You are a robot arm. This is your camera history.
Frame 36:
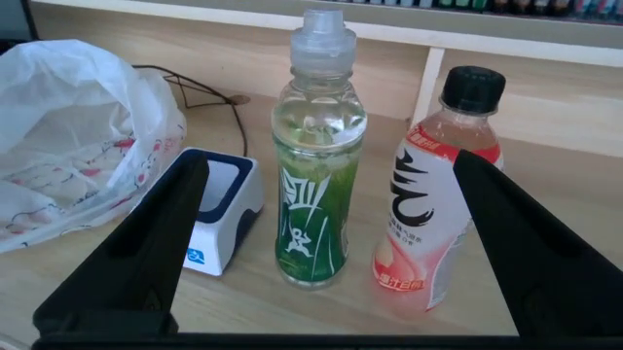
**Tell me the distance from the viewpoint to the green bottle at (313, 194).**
~229 millimeters

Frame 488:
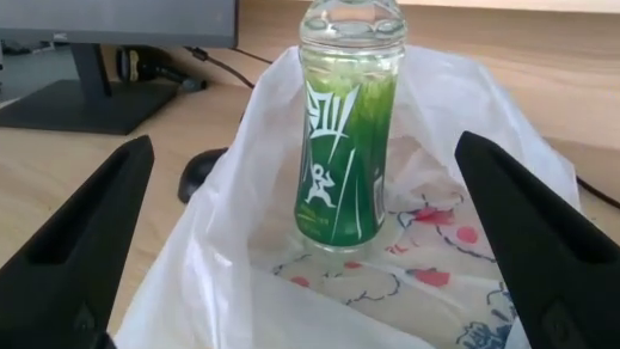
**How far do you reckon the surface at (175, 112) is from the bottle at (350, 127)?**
~384 millimeters

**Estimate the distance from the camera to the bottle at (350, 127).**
~247 millimeters

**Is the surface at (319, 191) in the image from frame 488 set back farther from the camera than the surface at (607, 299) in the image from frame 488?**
Yes

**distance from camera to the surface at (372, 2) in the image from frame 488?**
~220 millimeters

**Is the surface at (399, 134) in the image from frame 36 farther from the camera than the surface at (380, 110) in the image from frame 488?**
Yes

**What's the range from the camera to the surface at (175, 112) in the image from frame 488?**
~556 millimeters

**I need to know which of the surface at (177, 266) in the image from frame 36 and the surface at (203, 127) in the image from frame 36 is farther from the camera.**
The surface at (203, 127) in the image from frame 36

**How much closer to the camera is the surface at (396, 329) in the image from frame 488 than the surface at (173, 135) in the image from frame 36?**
202 millimeters

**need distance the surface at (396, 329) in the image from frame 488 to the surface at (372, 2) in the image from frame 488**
~195 millimeters

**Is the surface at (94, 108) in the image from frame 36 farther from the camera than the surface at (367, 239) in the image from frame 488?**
Yes

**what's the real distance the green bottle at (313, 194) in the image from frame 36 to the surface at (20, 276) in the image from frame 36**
~307 millimeters

